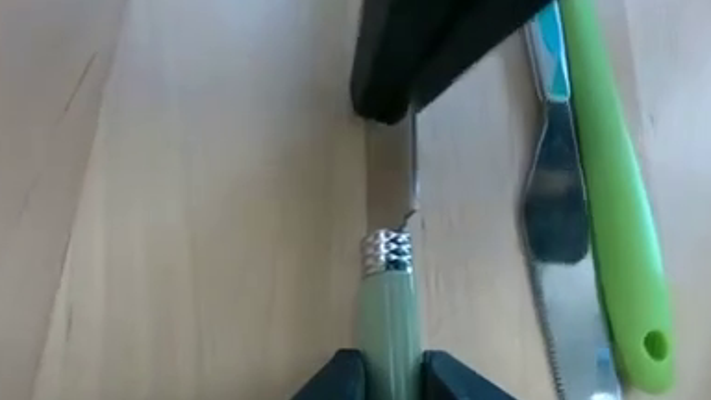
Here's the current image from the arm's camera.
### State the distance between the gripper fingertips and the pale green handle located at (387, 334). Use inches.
0.5 inches

